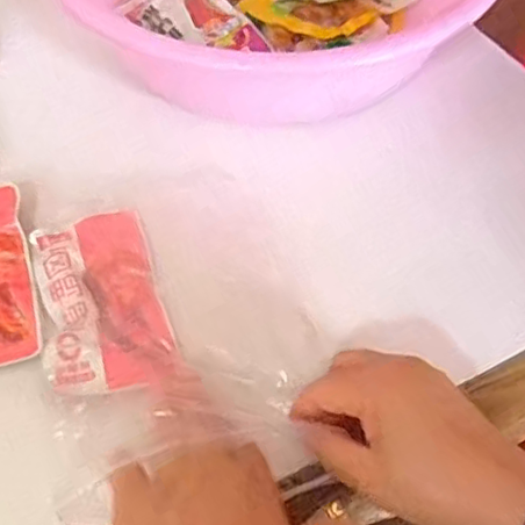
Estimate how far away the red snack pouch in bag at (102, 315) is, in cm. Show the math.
Edges: (82, 218), (117, 391)
Real span ≈ 11.1 cm
Span in the image = √((117 − 82)² + (391 − 218)²) = 177 px
Focal length ≈ 720 px
Depth = focal length × real span ÷ span in the image = 720 × 11.1 ÷ 177 = 45.2 cm
